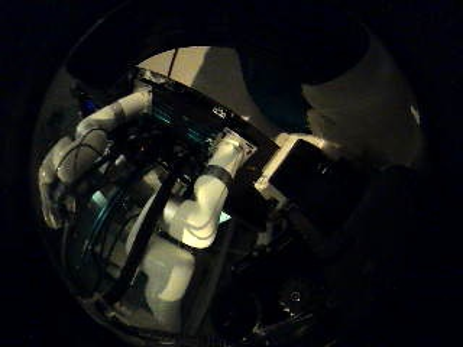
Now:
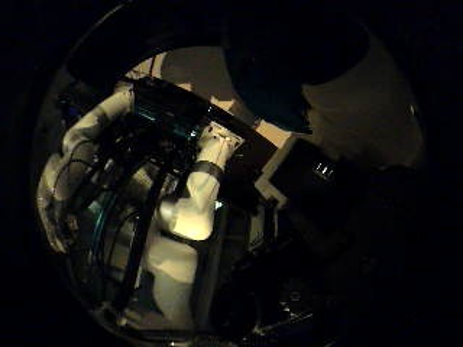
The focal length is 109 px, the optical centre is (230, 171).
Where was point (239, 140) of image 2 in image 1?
[252, 149]
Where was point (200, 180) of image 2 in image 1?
[208, 183]
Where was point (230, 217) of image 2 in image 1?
[236, 231]
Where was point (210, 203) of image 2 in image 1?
[216, 210]
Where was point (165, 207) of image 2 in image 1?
[170, 207]
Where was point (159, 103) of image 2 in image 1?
[177, 106]
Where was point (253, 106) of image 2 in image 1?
[269, 113]
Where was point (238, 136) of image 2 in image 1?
[250, 144]
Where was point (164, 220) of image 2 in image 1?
[166, 221]
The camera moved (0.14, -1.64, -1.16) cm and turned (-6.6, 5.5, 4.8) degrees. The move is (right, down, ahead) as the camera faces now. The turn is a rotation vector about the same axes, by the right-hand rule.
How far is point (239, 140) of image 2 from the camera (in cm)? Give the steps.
Same point in image 1: (252, 149)
Lens distortion: small
With the camera's turn undone = (252, 149) rotated by (6.6, -5.5, -4.8) degrees = (239, 135)
Disparity in y = 135 - 140 = -5 px, too small to triangulate
Depth by eye ≈ 38.0 cm
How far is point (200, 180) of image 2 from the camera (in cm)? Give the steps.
Same point in image 1: (208, 183)
Lens distortion: small
With the camera's turn undone = (208, 183) rotated by (6.6, -5.5, -4.8) degrees = (198, 173)
Disparity in y = 173 - 180 = -7 px, too small to triangulate
Depth by eye ≈ 27.8 cm
